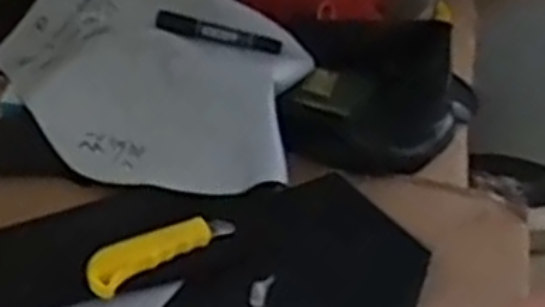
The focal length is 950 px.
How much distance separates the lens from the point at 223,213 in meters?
0.845

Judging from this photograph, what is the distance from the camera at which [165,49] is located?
3.142 ft

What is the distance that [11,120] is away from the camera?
913 millimetres

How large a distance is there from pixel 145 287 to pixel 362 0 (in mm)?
480

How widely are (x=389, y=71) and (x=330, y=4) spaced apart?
0.118m

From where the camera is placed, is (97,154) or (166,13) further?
(166,13)

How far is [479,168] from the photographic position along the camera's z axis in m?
1.443

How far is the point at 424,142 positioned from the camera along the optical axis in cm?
93.5

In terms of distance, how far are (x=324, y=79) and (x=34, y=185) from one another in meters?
0.309

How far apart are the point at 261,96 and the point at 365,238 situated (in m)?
0.168

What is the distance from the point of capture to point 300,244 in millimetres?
838

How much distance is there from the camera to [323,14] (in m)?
1.091

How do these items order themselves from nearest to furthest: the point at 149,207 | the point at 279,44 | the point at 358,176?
the point at 149,207 → the point at 358,176 → the point at 279,44

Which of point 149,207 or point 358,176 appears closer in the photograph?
point 149,207

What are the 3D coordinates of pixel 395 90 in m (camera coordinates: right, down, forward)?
(0.134, -0.069, 1.040)

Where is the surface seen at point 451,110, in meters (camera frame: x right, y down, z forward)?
(0.192, -0.046, 1.017)

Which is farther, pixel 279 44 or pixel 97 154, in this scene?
pixel 279 44

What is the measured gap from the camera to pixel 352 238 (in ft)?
2.770

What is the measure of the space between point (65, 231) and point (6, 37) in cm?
37.1

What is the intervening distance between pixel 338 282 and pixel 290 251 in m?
0.051

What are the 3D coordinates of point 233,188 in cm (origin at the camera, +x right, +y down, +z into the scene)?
(-3.7, 3.2, 89.2)

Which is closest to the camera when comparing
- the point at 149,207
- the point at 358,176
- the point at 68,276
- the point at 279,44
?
the point at 68,276

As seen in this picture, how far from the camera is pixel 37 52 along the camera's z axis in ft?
3.266
